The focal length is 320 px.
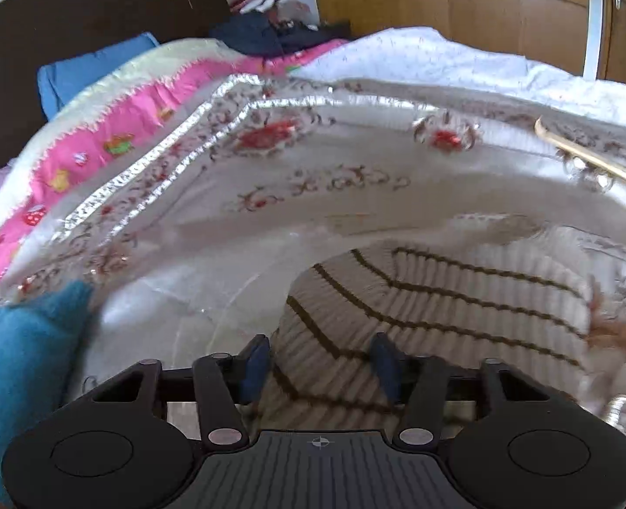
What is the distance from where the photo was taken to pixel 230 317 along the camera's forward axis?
0.247 meters

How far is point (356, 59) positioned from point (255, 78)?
0.241 metres

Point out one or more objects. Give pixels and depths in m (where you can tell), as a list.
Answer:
- bed (321,187): 0.360 m
- striped knit garment (429,301)

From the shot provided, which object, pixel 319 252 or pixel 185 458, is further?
pixel 319 252

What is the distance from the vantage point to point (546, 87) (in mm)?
506

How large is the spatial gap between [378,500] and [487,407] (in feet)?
0.124

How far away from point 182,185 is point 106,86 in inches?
17.09

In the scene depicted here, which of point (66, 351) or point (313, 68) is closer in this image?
point (66, 351)

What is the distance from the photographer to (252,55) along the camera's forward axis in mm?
791

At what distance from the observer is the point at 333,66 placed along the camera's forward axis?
67.3cm

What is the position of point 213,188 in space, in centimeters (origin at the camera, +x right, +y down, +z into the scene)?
(-12.3, -8.2, 38.8)

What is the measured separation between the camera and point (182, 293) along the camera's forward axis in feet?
0.868

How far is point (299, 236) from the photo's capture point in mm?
284

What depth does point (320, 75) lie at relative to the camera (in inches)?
26.24

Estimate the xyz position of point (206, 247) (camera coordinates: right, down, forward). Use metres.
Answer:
(-0.099, -0.007, 0.293)

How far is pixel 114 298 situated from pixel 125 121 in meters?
0.435

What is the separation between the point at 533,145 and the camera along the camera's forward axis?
0.347 metres
